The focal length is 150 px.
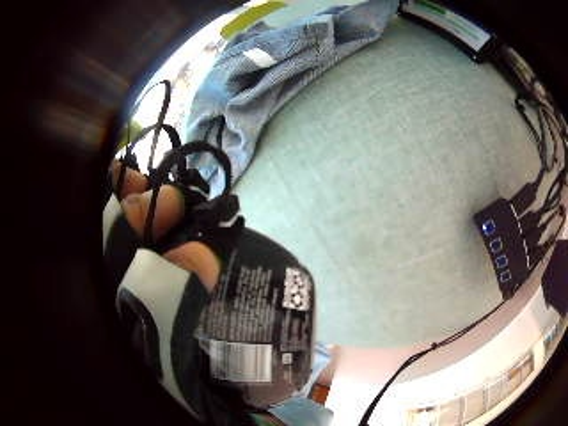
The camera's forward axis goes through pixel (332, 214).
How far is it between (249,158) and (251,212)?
7.2 centimetres

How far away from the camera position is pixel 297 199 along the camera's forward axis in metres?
0.15

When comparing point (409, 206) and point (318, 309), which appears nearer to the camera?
point (409, 206)

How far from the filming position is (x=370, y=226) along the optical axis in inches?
5.08

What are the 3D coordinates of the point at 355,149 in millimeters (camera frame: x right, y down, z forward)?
(19, -55, 114)

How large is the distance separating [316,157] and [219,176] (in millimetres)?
143

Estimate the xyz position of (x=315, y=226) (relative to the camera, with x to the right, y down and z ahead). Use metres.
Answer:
(-0.018, 0.012, 0.148)

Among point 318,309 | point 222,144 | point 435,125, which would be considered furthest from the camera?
point 318,309

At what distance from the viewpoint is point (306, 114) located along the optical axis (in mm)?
118

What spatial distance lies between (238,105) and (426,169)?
180 millimetres

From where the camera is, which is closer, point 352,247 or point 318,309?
point 352,247

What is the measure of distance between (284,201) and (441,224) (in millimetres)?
156

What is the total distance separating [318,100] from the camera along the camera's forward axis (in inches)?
4.31

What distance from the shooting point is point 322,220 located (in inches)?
5.65

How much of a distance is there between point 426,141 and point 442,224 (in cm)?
7.2

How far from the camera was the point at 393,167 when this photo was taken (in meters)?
0.11

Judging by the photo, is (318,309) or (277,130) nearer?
(277,130)

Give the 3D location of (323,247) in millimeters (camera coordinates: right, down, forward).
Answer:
(-10, 35, 151)

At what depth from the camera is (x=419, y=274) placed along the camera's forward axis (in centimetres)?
12.4

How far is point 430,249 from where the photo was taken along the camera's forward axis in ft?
0.37

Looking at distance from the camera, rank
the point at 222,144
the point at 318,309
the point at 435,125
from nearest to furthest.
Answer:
1. the point at 435,125
2. the point at 222,144
3. the point at 318,309

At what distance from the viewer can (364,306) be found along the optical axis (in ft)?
0.52

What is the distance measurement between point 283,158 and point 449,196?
0.529 ft
